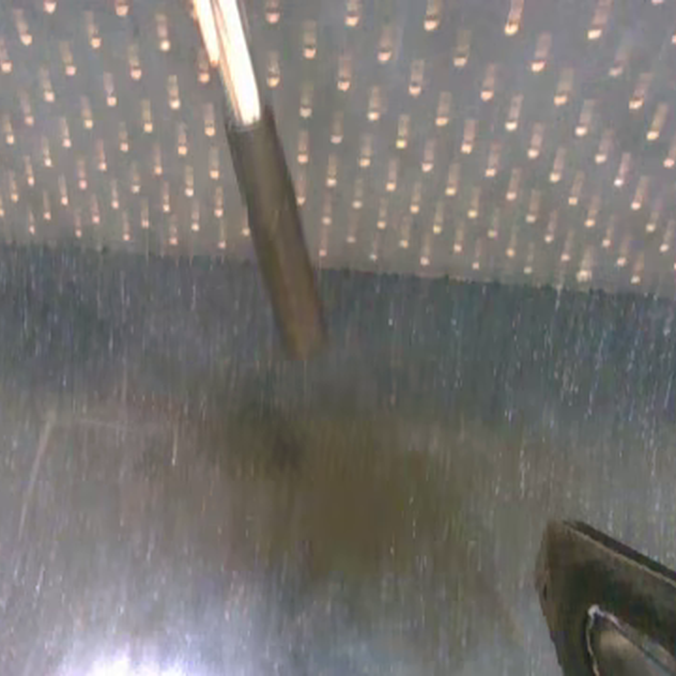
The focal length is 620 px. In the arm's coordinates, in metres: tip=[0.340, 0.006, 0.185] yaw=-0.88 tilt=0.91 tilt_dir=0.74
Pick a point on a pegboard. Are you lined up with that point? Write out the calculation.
Pegboard: pixel (592, 153)
Spot straight below the gripper: (273, 583)
Error right in the picture: about 0.124 m
Error up in the picture: about 0.155 m
Picture right, in the arm's axes = (cos(yaw), sin(yaw)) = (cos(-0.88), sin(-0.88)) = (0.637, -0.771)
Picture up, in the arm's axes = (-sin(yaw), cos(yaw)) = (0.771, 0.637)
Move = error right * picture right + error up * picture up = 0.124 * (0.637, -0.771) + 0.155 * (0.771, 0.637) = (0.198, 0.003) m
Goal = tip + move = (0.340, 0.006) + (0.198, 0.003) = (0.538, 0.009) m
Length of the move = sqrt(0.198^2 + 0.003^2) = 0.198 m
Lined up (within 0.02 m)? 0.198 >= 0.02, so no
